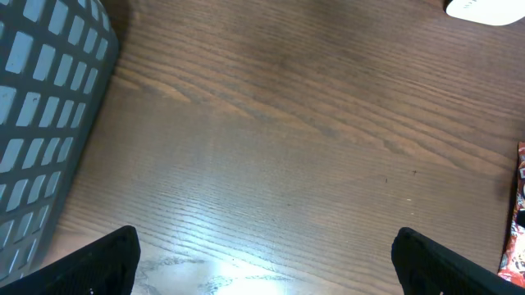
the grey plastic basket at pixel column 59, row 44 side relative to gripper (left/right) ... Left.
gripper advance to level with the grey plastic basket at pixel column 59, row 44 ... 5.7 inches.
